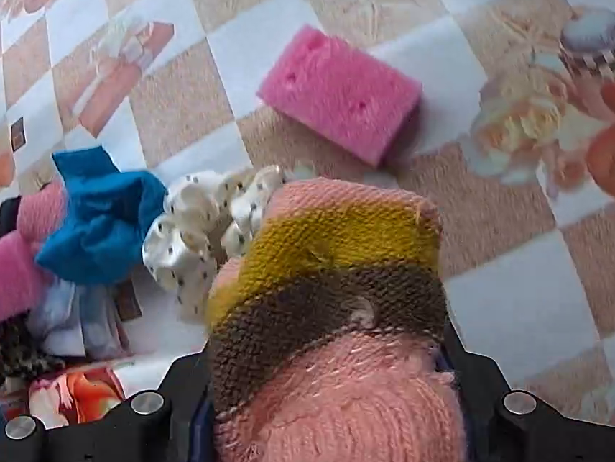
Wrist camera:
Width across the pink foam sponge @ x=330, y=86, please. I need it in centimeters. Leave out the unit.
4.6
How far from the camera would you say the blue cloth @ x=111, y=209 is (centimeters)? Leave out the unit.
21.7
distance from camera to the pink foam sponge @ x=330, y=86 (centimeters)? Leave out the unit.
20.9
